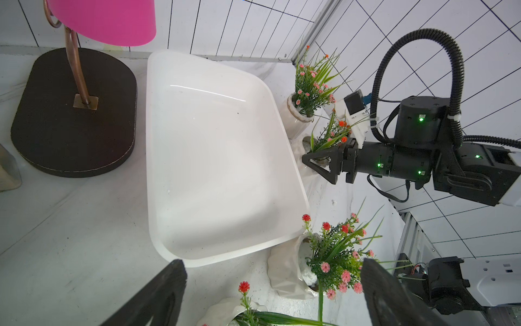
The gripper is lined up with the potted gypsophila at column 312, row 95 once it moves 108 millimeters right and 24 millimeters up.
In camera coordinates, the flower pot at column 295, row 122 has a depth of 463 millimeters.
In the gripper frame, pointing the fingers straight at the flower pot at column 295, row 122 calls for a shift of 71 millimeters right and 36 millimeters down.
